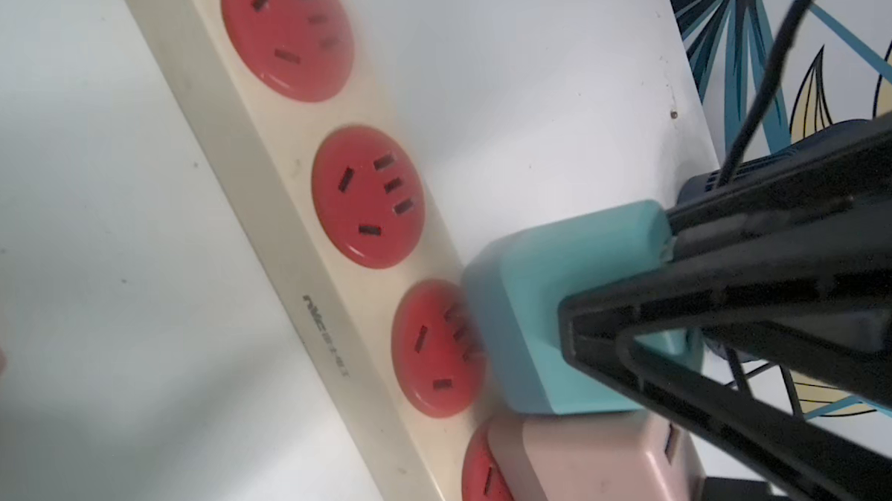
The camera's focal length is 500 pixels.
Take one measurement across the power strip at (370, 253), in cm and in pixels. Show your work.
Real size ≈ 5.1 cm
Opposite edges: (281, 299), (440, 219)
Apparent size = √((440 - 281)² + (299 - 219)²) = 178 px
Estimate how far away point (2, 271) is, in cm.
10.6
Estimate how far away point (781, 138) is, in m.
0.430
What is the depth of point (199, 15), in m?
0.116
